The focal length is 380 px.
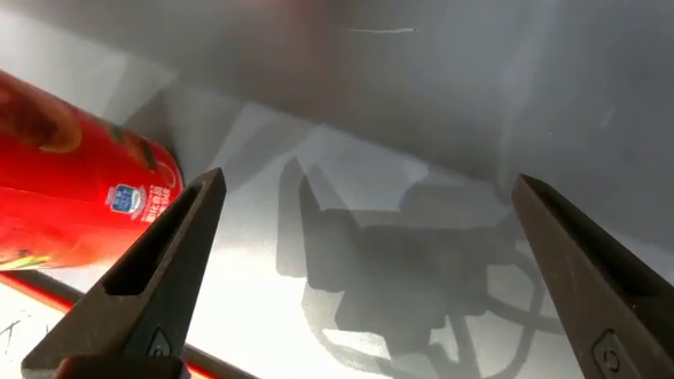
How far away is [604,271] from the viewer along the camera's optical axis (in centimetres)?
7.9

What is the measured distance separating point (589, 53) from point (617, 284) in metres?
0.161

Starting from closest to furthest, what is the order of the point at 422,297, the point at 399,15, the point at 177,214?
the point at 177,214 → the point at 422,297 → the point at 399,15

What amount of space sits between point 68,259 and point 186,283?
82mm

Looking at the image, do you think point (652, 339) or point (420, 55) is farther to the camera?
point (420, 55)

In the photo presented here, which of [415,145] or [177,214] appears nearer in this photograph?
[177,214]

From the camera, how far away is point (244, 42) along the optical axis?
213mm

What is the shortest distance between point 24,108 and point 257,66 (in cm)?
11.5

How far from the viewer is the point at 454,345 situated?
16.6 cm

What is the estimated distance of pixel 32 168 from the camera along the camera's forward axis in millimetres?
113

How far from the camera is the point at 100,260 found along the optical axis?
162 mm

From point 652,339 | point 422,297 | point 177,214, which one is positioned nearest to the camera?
point 652,339

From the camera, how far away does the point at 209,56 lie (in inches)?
8.43

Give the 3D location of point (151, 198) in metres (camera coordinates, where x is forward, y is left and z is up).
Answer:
(0.170, 0.082, -0.004)

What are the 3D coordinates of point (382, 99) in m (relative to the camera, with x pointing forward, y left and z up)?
(0.196, -0.024, 0.047)

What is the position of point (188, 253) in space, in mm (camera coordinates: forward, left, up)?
(95, 37, -16)

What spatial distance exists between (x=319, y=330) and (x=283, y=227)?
52 millimetres

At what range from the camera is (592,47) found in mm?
190

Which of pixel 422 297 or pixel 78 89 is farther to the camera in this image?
pixel 78 89

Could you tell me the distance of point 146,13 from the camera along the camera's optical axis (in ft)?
0.740

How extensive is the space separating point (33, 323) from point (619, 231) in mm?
284

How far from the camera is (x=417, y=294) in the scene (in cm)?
17.2

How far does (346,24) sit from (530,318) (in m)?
0.175
